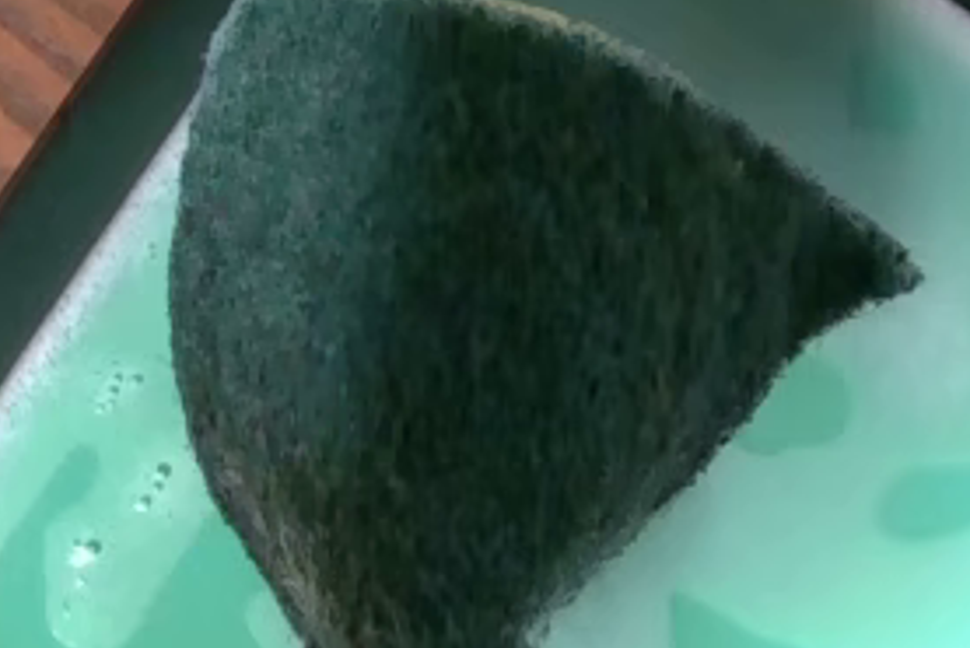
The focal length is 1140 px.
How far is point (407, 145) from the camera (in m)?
0.09
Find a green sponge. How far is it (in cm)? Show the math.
Position in the image: (516, 267)
Edges: (220, 510), (649, 63)
Size in the image = √((649 − 220)² + (510 − 63)²) = 620 px
Actual size ≈ 4.8 cm
Distance = focal length × actual size / size in the image = 1140 × 4.8 / 620 = 8.8 cm
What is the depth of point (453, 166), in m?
0.09
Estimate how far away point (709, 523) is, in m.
0.19
